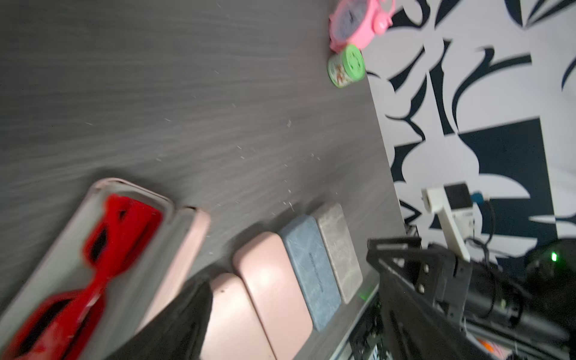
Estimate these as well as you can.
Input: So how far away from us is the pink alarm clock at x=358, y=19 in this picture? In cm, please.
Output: 39.8 cm
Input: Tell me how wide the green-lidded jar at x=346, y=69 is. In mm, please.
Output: 81 mm
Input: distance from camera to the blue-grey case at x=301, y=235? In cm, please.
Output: 30.2 cm
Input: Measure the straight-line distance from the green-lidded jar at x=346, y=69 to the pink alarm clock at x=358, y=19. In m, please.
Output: 0.087 m
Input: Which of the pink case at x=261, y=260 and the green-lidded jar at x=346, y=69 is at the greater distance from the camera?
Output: the green-lidded jar
